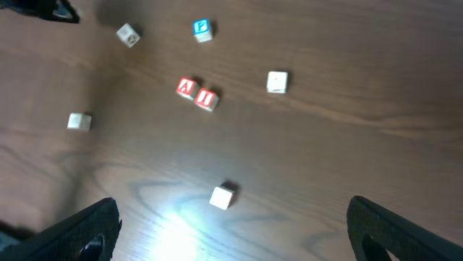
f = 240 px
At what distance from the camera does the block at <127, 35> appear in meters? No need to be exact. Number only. 0.49
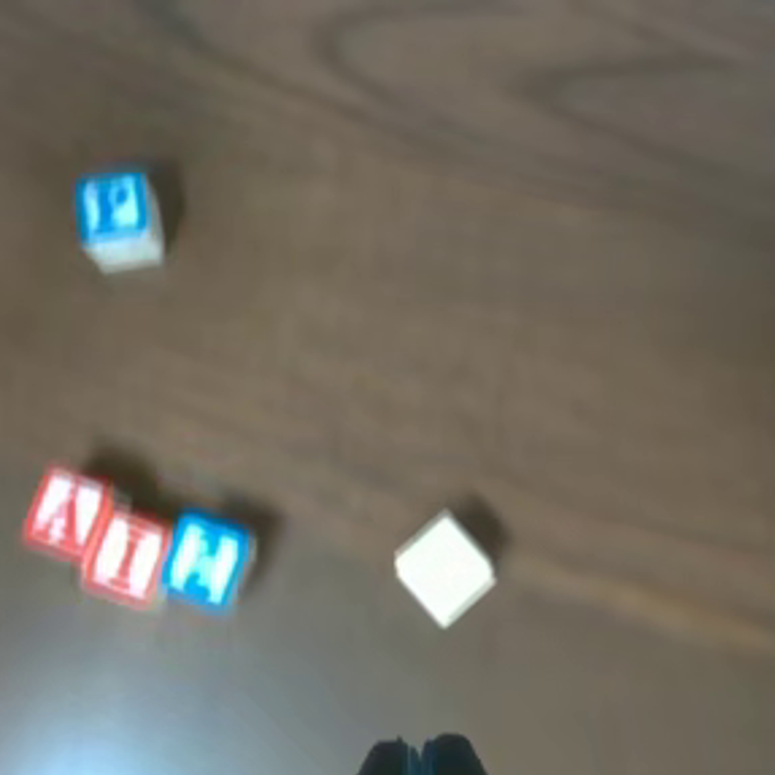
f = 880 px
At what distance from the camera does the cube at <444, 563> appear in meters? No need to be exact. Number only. 0.36
